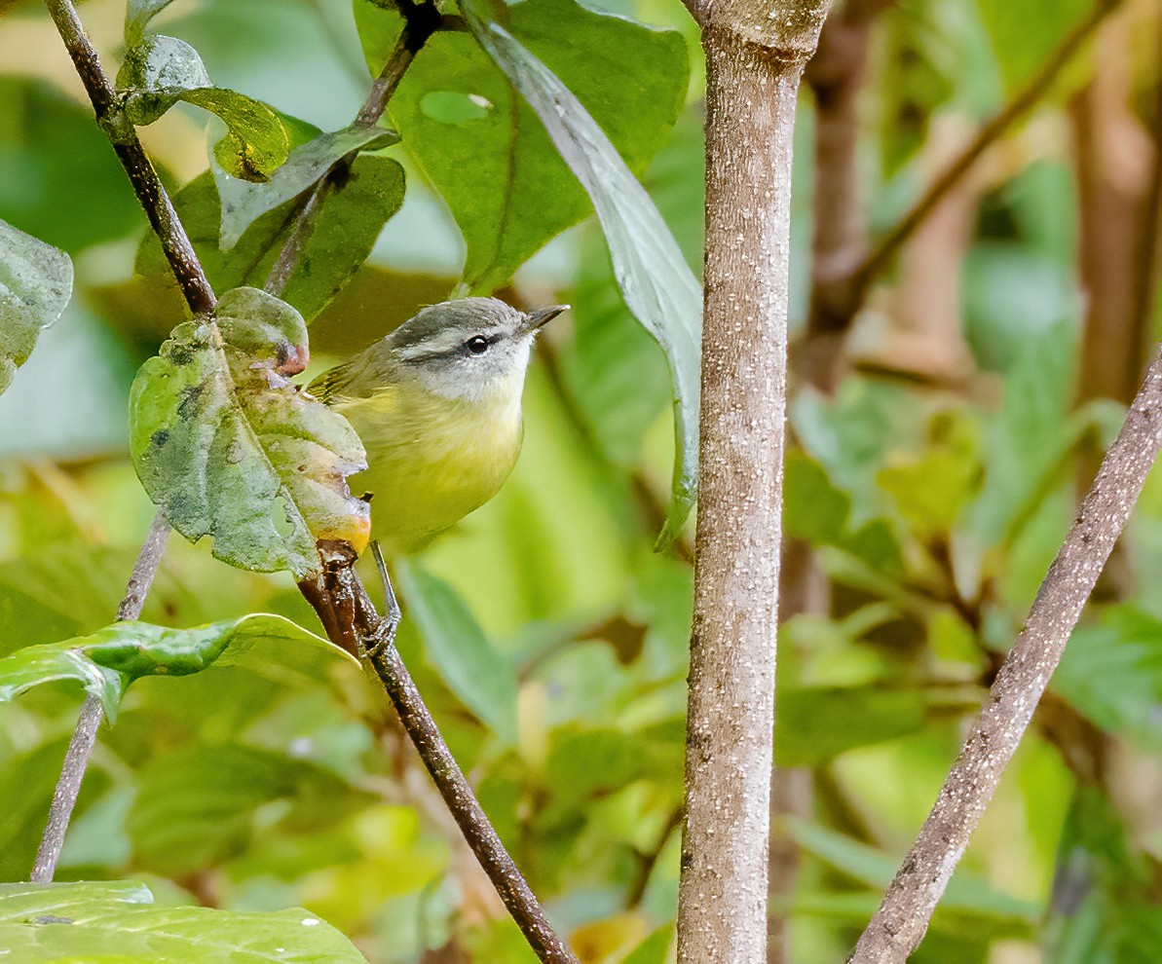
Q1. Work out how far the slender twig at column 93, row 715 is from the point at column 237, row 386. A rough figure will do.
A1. about 9 centimeters

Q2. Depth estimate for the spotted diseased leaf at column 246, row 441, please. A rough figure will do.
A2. about 39 centimeters

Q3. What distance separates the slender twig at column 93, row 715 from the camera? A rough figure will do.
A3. about 44 centimeters

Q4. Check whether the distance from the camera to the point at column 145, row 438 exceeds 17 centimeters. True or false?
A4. true

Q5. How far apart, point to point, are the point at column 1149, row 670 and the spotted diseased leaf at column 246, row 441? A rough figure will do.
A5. about 35 centimeters

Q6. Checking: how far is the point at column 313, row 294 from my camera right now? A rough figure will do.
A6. about 46 centimeters

